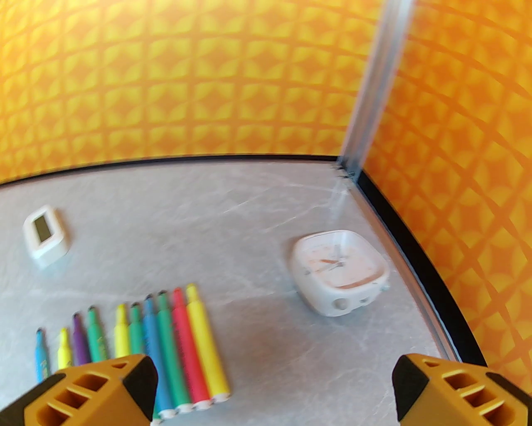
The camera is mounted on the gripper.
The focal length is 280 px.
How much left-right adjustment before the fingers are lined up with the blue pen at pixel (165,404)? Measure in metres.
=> left 0.085 m
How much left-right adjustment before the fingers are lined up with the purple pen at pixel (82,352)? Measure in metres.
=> left 0.172 m
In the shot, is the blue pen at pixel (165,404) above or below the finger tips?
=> below
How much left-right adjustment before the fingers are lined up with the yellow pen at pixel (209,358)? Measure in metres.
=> left 0.052 m
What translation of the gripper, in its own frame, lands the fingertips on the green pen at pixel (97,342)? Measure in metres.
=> left 0.159 m; down 0.098 m; forward 0.073 m
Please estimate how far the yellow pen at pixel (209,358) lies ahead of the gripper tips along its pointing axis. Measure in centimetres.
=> ~8.2 cm
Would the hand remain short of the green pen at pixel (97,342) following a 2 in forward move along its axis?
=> yes
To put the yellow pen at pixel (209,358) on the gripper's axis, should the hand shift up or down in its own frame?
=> down
